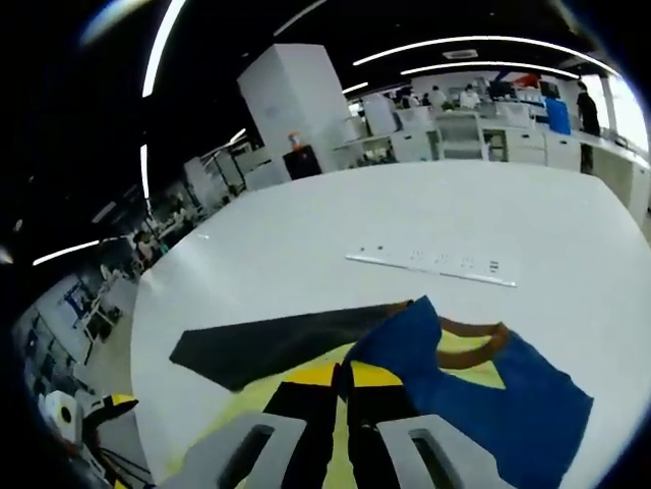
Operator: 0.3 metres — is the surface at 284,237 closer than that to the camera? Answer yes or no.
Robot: no
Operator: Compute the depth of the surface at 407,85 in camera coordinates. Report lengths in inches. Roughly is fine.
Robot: 147 inches
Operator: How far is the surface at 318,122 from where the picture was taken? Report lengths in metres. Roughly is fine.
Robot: 2.49 metres
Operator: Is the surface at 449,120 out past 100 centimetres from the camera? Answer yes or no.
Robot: yes
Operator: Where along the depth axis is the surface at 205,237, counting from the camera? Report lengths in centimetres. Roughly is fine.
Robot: 100 centimetres
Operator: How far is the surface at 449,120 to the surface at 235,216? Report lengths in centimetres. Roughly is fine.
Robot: 193 centimetres
